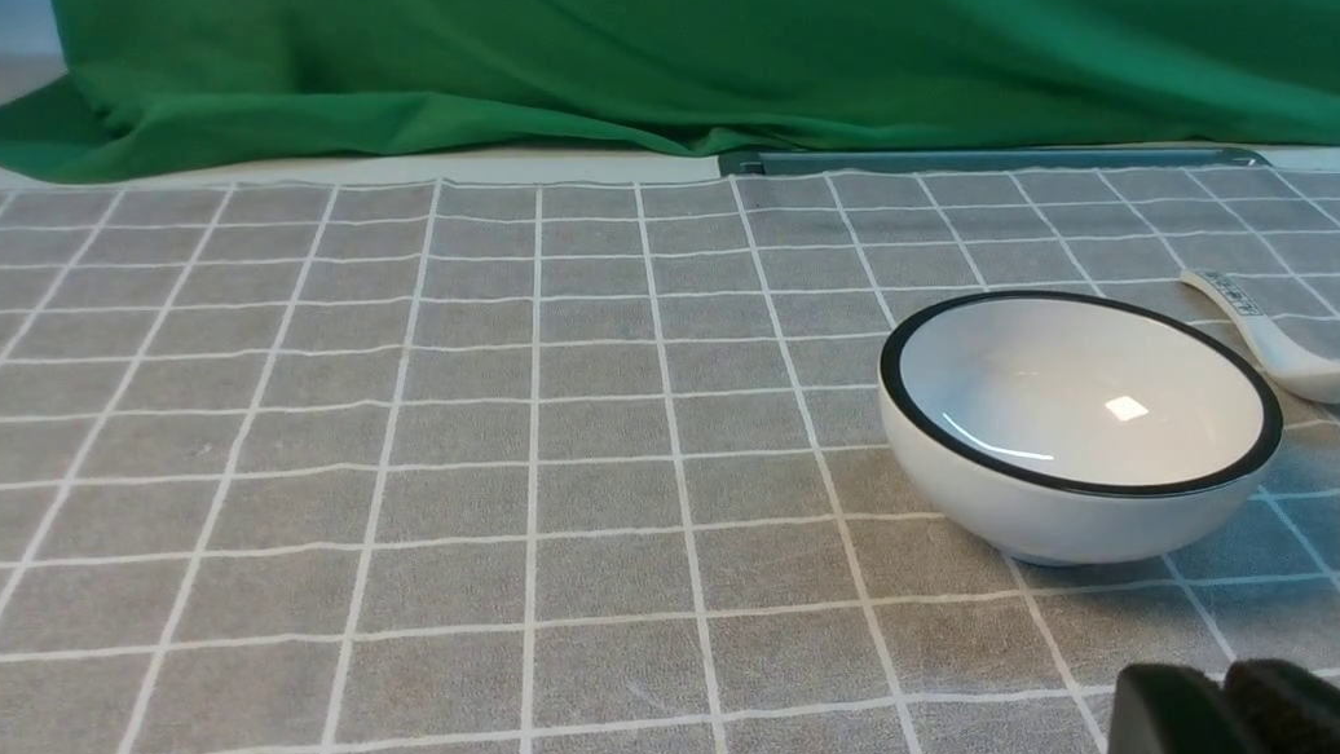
What gripper opening do I need for the bowl seen at column 1080, row 422?
Answer: 4.3 in.
what is distance of the bowl seen at column 1080, row 422 to the camera
Answer: 14.5 in.
